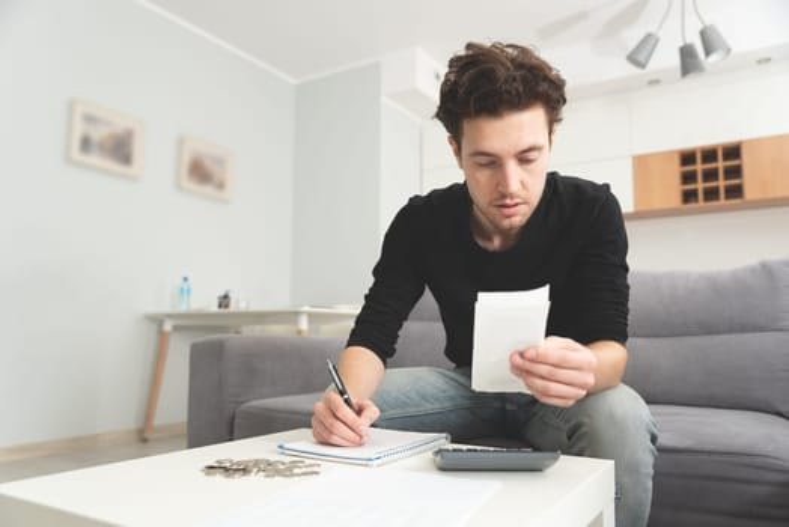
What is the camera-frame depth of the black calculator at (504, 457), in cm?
71.9
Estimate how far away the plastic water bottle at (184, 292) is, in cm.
343.8
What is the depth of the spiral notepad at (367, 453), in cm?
83.1
